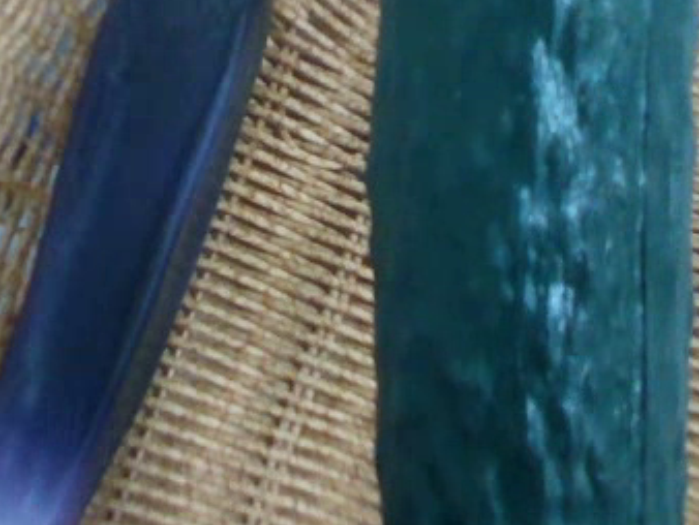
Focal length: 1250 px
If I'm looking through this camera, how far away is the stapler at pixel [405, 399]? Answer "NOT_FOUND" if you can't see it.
NOT_FOUND

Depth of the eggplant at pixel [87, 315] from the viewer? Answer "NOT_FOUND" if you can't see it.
28 centimeters.

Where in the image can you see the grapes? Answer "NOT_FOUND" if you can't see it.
NOT_FOUND

